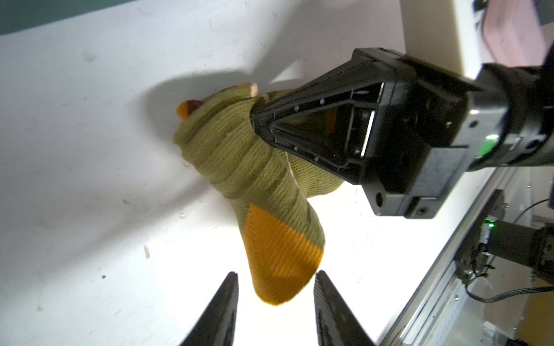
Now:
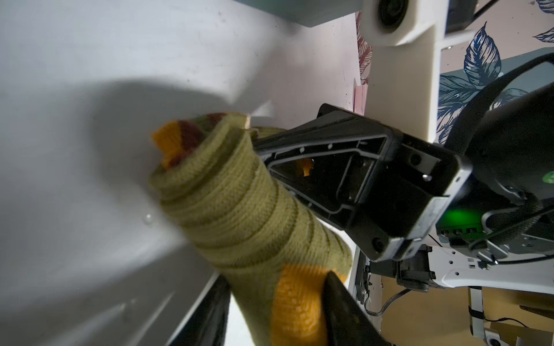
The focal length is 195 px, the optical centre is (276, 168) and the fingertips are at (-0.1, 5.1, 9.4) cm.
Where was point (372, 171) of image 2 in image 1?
[376, 122]
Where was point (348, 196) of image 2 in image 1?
[355, 150]
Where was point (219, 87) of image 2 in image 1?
[233, 62]
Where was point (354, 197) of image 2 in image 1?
[360, 151]
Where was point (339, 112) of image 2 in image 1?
[357, 58]
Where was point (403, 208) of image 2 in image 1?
[407, 162]
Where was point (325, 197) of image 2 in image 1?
[337, 152]
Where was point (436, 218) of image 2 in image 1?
[454, 175]
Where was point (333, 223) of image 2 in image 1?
[344, 178]
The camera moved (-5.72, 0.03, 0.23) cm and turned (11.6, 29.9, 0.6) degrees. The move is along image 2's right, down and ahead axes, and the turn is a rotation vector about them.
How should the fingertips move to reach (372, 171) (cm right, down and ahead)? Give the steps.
Match in image 1: (376, 122)
Lens distortion: small
Corrected for the turn = (376, 122) rotated by (-11.6, -29.9, -0.6) degrees = (265, 165)
Disparity in x = 265 - 372 = -107 px
Pixels from centre = 265 - 276 = -11 px
Depth = (focal length × move right - pixels from centre × move ahead) / disparity = (195 × (-5.72) - (-11) × 0.23) / (-107) = (-1115.4 - (-2.53)) / (-107) = -1112.87 / (-107) = 10.4 cm
Right of the camera = (x - centre x) × depth / focal length = (372 - 276) × 10.4 / 195 = 5.1 cm
Down from the camera = (y - centre y) × depth / focal length = (171 - 168) × 10.4 / 195 = 0.2 cm
From the fingertips = (right, down, depth) - fingertips = (5.1, 0.2, 10.4) - (-0.1, 5.1, 9.4) = (5.2, -4.9, 1.0) cm
Is that point where the fingertips would close? no
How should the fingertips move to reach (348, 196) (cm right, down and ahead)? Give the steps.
Match in image 1: (355, 150)
Lens distortion: small
Corrected for the turn = (355, 150) rotated by (-11.6, -29.9, -0.6) degrees = (249, 190)
Disparity in x = 249 - 348 = -99 px
Pixels from centre = 249 - 276 = -27 px
Depth = (focal length × move right - pixels from centre × move ahead) / disparity = (195 × (-5.72) - (-27) × 0.23) / (-99) = (-1115.4 - (-6.21)) / (-99) = -1109.19 / (-99) = 11.2 cm
Right of the camera = (x - centre x) × depth / focal length = (348 - 276) × 11.2 / 195 = 4.1 cm
Down from the camera = (y - centre y) × depth / focal length = (196 - 168) × 11.2 / 195 = 1.6 cm
From the fingertips = (right, down, depth) - fingertips = (4.1, 1.6, 11.2) - (-0.1, 5.1, 9.4) = (4.2, -3.5, 1.8) cm
Is that point where the fingertips would close? no
